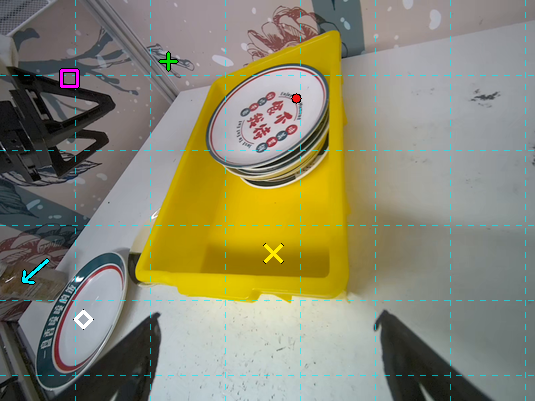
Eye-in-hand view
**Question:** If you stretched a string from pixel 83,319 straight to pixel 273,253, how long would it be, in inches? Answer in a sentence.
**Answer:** distance from pixel 83,319 to pixel 273,253 is roughly 15.1 inches

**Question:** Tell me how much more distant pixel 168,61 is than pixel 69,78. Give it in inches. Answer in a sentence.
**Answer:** Pixel 168,61 is farther from the camera than pixel 69,78 by 4.3 inches.

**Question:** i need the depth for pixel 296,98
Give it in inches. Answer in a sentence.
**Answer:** The camera is separated from pixel 296,98 by 13.8 inches.

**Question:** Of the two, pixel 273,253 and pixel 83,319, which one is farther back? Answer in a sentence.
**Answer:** For pixel 273,253 versus pixel 83,319, the deeper object is pixel 83,319.

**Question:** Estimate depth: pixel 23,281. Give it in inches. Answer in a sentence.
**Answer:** Measured from the camera, pixel 23,281 is 17.6 inches away.

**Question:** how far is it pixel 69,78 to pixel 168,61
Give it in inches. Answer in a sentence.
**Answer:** Measured in 3D, the distance from pixel 69,78 to pixel 168,61 is 10.1 inches.

